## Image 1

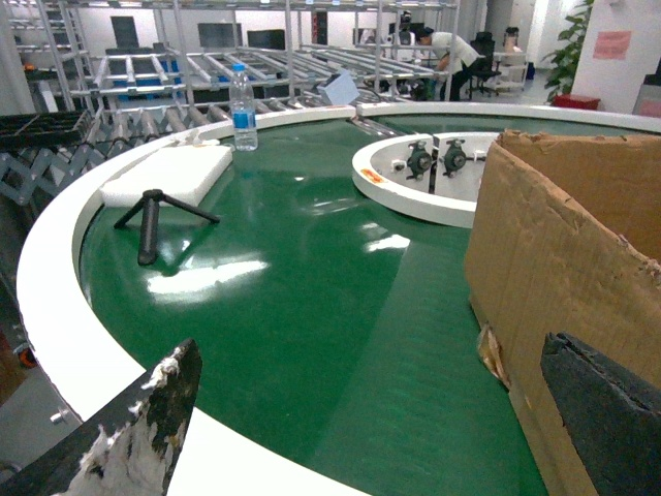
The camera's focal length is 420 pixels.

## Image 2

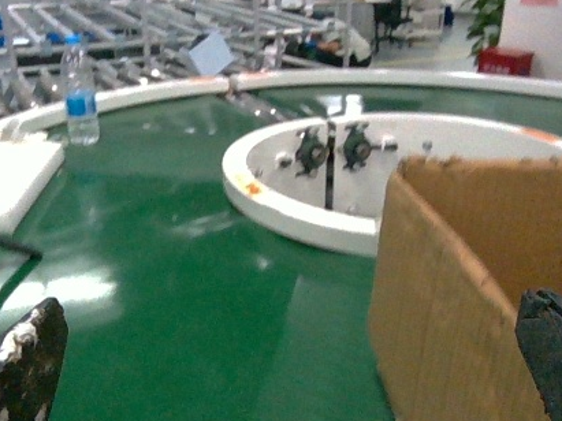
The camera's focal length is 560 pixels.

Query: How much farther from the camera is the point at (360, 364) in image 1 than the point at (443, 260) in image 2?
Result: 9.0 centimeters.
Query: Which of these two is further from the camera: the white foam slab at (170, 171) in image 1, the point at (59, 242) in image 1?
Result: The white foam slab at (170, 171) in image 1.
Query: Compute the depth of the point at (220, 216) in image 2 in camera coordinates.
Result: 81.2 centimeters.
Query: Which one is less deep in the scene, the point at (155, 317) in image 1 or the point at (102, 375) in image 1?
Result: The point at (102, 375) in image 1.
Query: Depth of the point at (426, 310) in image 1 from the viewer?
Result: 49.8 centimeters.
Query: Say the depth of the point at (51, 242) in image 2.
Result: 73.1 centimeters.
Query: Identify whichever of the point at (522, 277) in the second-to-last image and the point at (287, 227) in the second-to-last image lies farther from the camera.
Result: The point at (287, 227) in the second-to-last image.
